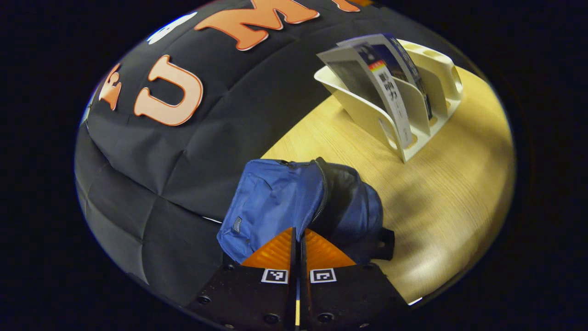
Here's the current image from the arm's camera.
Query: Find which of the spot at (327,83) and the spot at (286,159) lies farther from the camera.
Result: From the camera's viewpoint, the farther of the spot at (327,83) and the spot at (286,159) is the spot at (286,159).
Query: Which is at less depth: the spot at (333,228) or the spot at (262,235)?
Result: Weighing the spot at (333,228) against the spot at (262,235) for camera distance, the nearer is the spot at (333,228).
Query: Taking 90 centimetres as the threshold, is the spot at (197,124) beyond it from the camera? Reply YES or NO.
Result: NO
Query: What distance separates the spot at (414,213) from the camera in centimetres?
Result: Along the camera's viewing axis, the spot at (414,213) is 17.6 centimetres out.
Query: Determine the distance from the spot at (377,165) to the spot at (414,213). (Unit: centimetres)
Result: Measured point to point, the spot at (377,165) and the spot at (414,213) are 14.5 centimetres apart.
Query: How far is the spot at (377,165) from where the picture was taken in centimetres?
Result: The depth of the spot at (377,165) is 28.4 centimetres.
